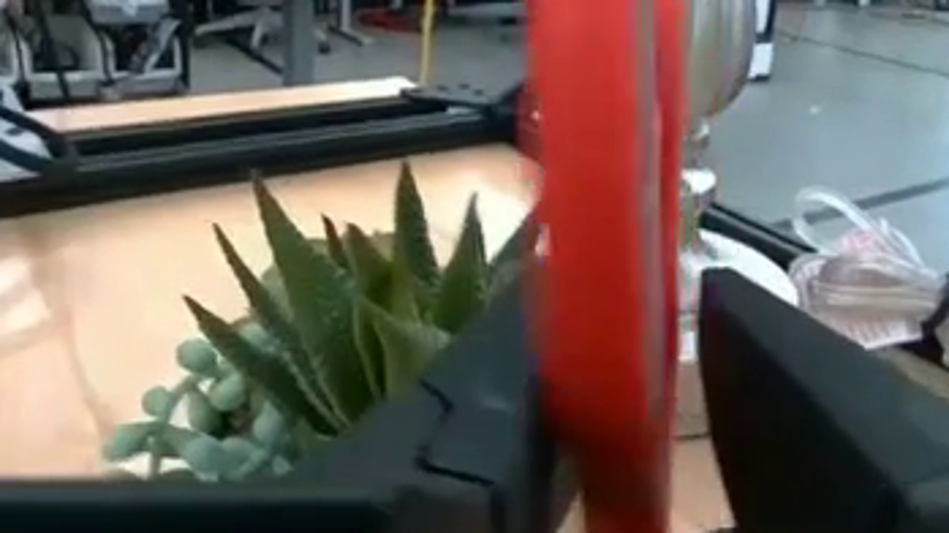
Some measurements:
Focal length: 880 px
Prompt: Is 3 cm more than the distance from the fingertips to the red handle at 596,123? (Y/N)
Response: N

